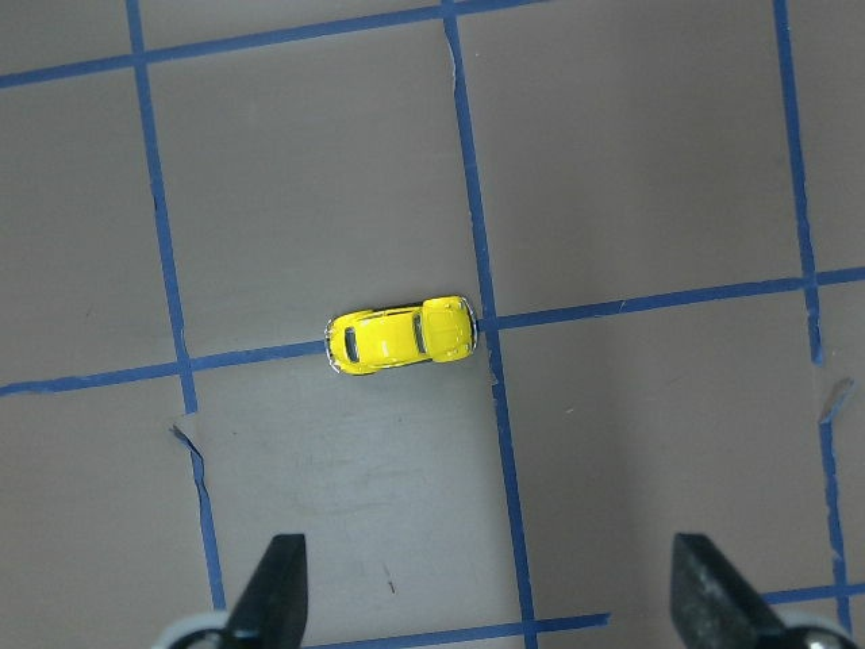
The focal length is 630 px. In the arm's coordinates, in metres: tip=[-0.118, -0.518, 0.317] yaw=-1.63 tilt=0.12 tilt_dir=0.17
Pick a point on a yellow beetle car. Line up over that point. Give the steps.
Yellow beetle car: at (437, 330)
Where the gripper would land: (468, 403)
Gap right in the picture ≈ -0.021 m
Gap up in the picture ≈ 0.057 m
Picture right, in the arm's axes = (cos(yaw), sin(yaw)) = (cos(-1.63), sin(-1.63)) = (-0.059, -0.998)
Picture up, in the arm's axes = (-sin(yaw), cos(yaw)) = (0.998, -0.059)
Move = gap right · picture right + gap up · picture up = -0.021 · (-0.059, -0.998) + 0.057 · (0.998, -0.059) = (0.058, 0.018) m
Target = tip + move = (-0.118, -0.518) + (0.058, 0.018) = (-0.060, -0.500) m
Length of the move = √(0.058² + 0.018²) = 0.061 m
Lined up before the move (within 0.02 m)? 0.061 ≥ 0.02, so no
